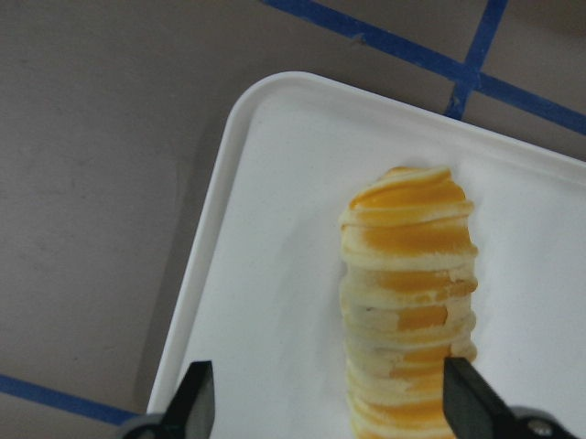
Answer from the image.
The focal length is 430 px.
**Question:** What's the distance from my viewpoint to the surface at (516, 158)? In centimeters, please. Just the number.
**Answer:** 22.6

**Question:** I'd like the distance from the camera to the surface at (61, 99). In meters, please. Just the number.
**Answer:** 0.210

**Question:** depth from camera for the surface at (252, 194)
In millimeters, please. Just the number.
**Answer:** 220

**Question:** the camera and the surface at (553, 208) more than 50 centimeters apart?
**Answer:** No

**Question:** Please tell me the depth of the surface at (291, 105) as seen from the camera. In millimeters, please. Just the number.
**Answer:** 214

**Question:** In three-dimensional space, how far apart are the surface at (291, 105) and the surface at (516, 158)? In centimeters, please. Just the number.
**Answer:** 12.3

